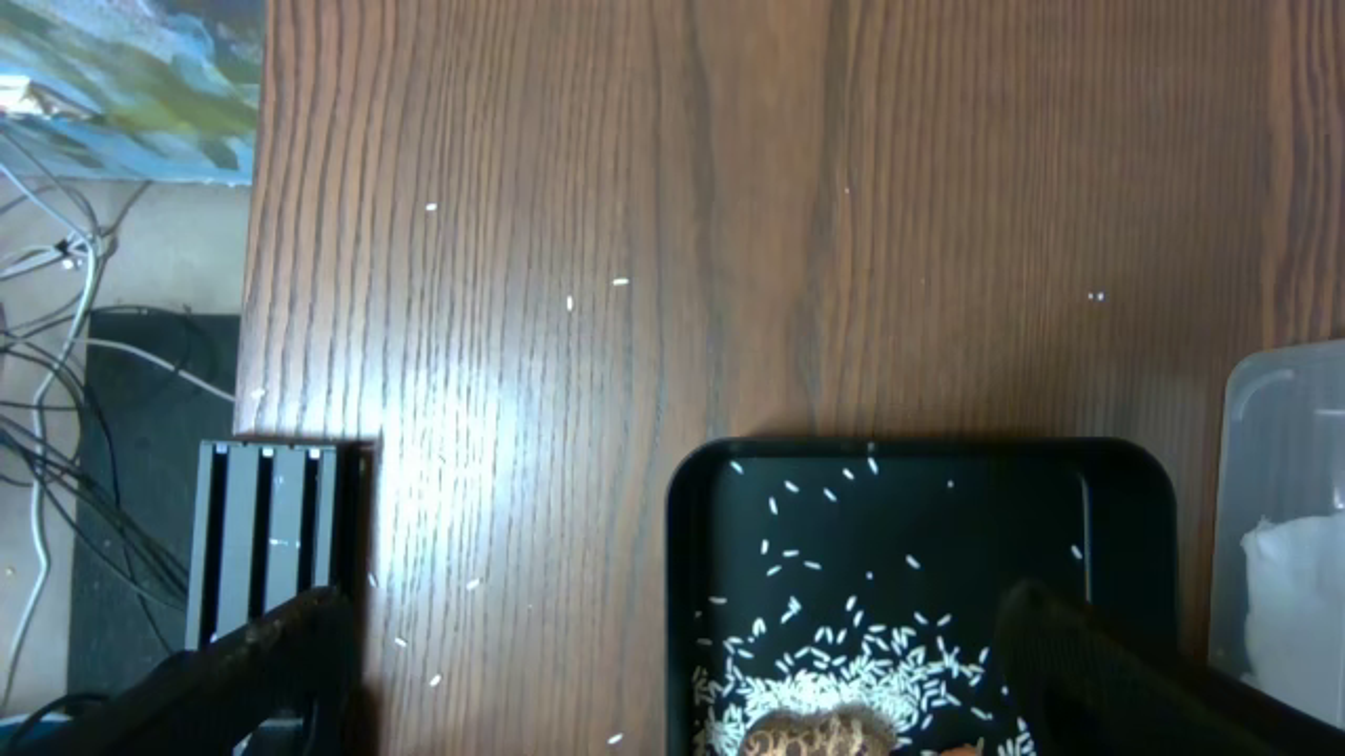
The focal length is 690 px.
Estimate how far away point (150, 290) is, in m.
1.156
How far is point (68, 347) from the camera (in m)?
1.147
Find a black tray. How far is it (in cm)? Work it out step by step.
Position in the image: (988, 507)
Edge pixels: (669, 596), (1175, 596)
Size in the image = 1175 - 669 = 506 px
Physical size ≈ 18.9 cm
Depth = focal length · physical size / size in the image = 690 · 18.9 / 506 = 25.8 cm
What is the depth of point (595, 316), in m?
0.298
